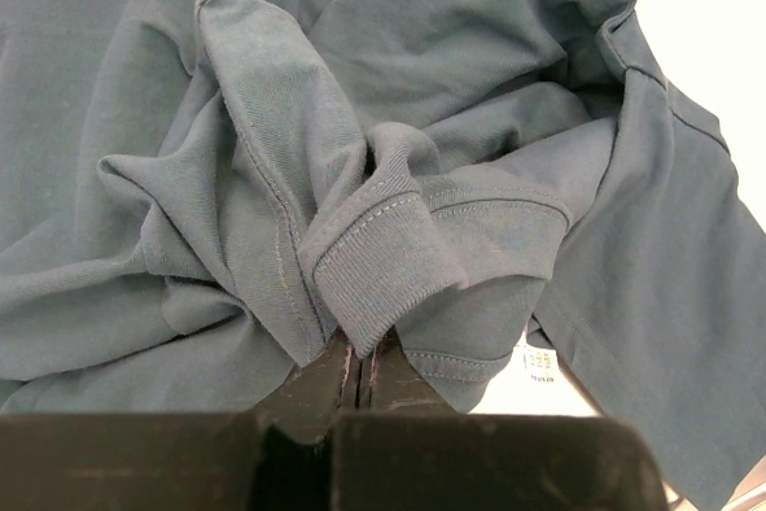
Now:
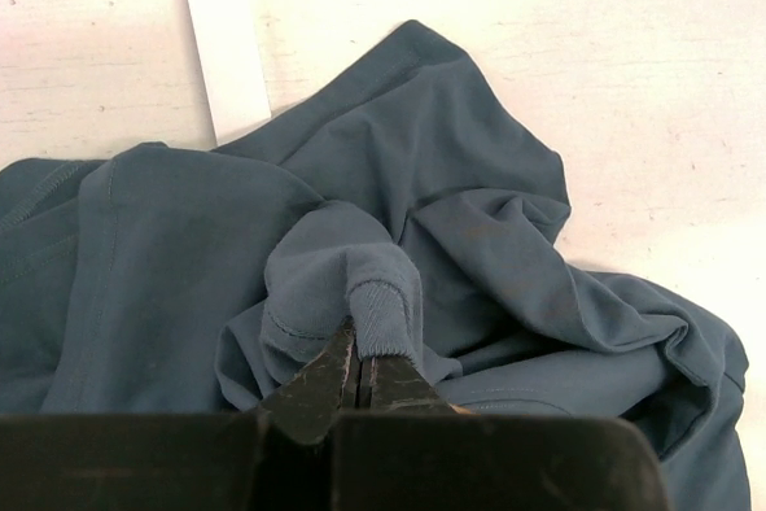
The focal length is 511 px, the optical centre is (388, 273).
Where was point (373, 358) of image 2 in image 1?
on the gripper
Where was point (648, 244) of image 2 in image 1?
hidden
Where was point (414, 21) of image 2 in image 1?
out of view
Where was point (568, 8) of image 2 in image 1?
out of view
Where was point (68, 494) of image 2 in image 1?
on the gripper
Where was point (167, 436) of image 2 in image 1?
on the gripper
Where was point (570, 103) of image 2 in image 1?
out of view
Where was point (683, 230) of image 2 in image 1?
hidden
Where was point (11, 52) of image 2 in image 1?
out of view
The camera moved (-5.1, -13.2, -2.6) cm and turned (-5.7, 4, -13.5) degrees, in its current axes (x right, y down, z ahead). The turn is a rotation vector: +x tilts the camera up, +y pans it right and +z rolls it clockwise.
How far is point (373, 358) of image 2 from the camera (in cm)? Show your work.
Same point in image 1: it moves with the camera, so can't triangulate
Estimated depth ≈ 10.9 cm
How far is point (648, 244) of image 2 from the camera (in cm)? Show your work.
Same point in image 1: hidden, so can't triangulate
Estimated depth ≈ 32.6 cm
